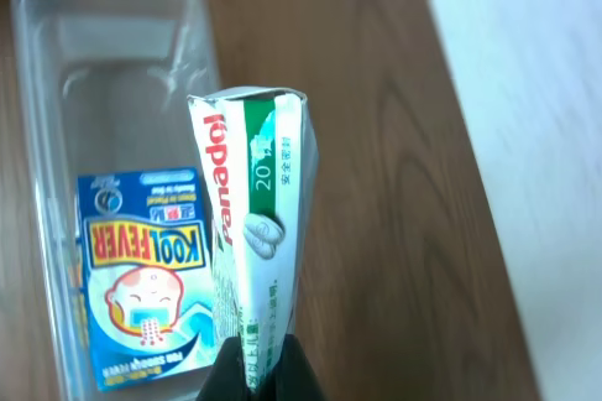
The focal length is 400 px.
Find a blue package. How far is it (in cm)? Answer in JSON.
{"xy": [146, 274], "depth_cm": 33.2}
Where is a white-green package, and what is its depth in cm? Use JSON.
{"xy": [245, 185], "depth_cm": 7.6}
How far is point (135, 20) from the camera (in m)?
0.315
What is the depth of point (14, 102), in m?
0.350
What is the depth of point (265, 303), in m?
0.078
